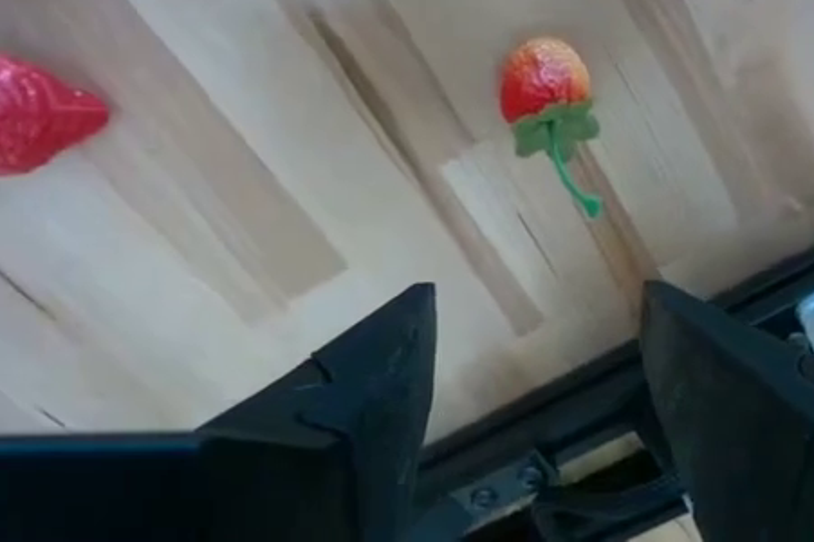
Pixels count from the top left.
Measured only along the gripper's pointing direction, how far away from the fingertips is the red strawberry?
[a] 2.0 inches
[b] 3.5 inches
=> a
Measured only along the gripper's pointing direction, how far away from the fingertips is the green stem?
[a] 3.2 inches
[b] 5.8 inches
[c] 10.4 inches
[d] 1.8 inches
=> a
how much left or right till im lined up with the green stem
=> Right by 0.4 inches
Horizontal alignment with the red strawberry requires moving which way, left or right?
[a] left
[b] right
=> a
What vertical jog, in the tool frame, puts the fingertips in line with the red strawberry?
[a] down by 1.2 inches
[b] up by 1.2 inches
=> b
